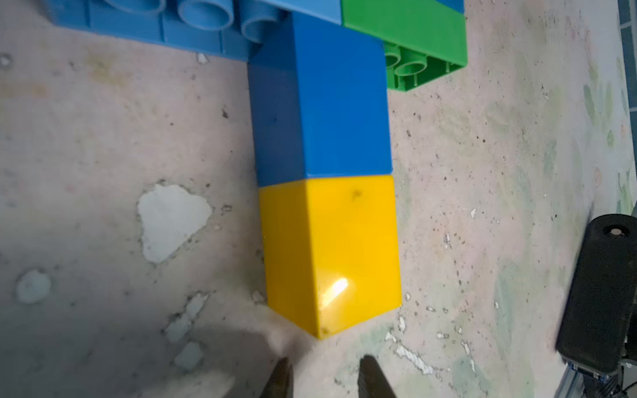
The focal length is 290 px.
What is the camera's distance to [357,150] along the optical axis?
0.272 feet

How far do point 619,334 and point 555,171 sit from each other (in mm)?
130

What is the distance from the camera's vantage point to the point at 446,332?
155 millimetres

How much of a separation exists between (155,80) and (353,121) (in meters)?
0.056

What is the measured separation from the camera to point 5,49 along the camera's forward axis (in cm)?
6.5

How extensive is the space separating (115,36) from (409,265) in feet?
0.437

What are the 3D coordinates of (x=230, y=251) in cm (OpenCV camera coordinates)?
(-2.7, 1.5, 9.1)

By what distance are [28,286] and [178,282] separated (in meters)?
0.031

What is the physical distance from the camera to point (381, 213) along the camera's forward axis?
88mm

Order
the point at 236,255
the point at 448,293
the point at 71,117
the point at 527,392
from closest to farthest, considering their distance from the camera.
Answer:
the point at 71,117
the point at 236,255
the point at 448,293
the point at 527,392

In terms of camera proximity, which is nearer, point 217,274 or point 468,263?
point 217,274

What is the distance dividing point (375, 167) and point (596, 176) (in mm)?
381

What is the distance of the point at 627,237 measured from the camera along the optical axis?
0.269 m

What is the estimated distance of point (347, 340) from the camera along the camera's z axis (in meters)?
0.116

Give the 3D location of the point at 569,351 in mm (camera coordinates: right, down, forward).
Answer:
(208, 118, 234)

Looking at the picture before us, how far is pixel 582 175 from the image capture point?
0.960 feet

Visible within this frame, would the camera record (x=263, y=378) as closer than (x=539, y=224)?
Yes

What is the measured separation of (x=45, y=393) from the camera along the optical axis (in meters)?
0.068

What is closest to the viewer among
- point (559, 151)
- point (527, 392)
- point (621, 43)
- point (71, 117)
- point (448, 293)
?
point (71, 117)

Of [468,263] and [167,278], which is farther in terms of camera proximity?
[468,263]

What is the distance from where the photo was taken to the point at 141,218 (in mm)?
79

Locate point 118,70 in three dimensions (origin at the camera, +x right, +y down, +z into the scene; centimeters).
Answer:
(-5.2, -3.1, 7.6)

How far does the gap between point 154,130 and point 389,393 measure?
0.297ft
